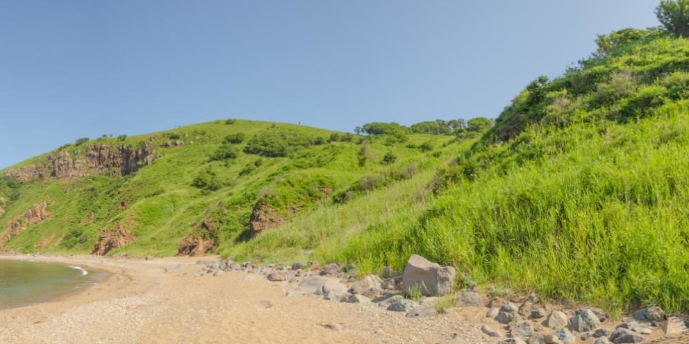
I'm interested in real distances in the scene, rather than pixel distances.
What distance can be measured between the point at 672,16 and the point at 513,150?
1526cm

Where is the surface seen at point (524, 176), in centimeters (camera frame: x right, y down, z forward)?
(515, 23, 1477)

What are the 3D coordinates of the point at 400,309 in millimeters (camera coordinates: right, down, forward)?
(1072, 2835, 9417)

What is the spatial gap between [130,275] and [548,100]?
24.1 meters

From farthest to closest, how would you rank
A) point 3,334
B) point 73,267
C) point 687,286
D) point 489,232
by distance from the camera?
point 73,267, point 489,232, point 3,334, point 687,286

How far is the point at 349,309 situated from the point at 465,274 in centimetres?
281

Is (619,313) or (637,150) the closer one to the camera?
(619,313)

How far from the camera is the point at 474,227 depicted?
41.4ft

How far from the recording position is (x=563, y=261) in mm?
9542

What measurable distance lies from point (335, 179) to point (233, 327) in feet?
94.9

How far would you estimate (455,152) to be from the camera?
98.5 ft

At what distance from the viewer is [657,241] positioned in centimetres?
868

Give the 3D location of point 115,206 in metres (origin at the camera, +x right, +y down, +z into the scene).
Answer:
(-38.64, 5.72, 71.94)

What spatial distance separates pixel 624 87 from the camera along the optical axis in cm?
1922

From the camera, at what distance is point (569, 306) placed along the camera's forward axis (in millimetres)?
8334

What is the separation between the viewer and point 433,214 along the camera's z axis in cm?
1450

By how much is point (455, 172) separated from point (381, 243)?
22.3 ft

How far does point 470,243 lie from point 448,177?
344 inches

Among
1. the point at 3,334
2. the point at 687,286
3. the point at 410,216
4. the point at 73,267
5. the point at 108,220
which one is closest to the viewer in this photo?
the point at 687,286

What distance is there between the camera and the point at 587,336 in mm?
6759

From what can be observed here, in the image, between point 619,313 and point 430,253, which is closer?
point 619,313

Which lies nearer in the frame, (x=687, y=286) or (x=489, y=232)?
(x=687, y=286)

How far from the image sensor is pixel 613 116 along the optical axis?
17912 millimetres
